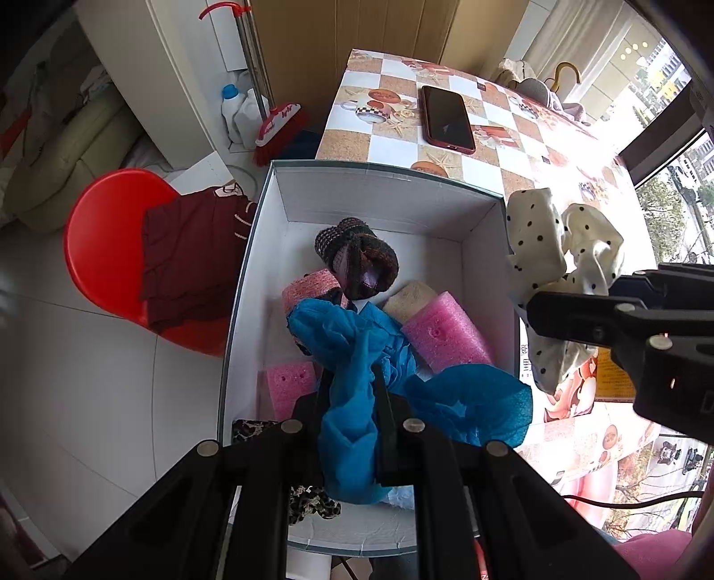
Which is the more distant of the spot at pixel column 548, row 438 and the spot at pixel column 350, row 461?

the spot at pixel column 548, row 438

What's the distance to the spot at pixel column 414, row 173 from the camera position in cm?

20.3 centimeters.

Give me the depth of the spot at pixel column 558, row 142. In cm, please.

Its depth is about 36.7 centimeters.

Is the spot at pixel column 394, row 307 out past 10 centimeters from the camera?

Yep.

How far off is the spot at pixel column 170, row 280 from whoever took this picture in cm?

Looks like 51.3 centimeters.

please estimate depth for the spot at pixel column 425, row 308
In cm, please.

Somewhere near 20.6 centimeters.

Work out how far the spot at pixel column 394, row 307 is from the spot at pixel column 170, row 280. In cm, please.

I'd say 51.6 centimeters.

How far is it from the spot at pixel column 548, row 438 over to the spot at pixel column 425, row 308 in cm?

approx 25.6 centimeters

